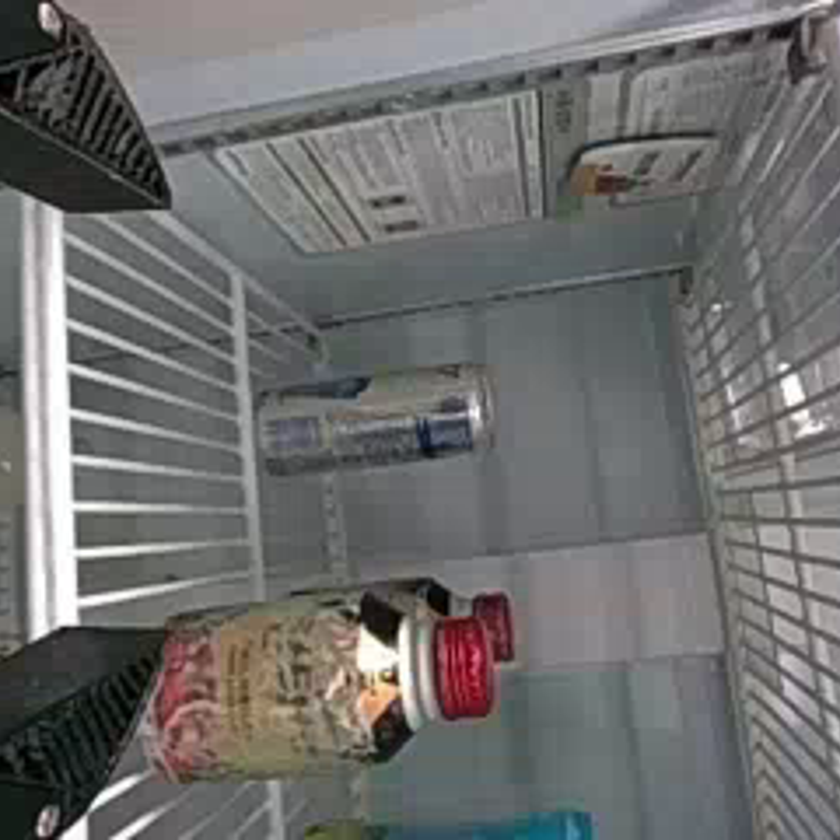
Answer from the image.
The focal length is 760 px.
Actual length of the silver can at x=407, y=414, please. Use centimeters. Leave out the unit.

12.9

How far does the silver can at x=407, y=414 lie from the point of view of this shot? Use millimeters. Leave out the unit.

415

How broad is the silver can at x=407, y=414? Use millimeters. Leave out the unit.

51

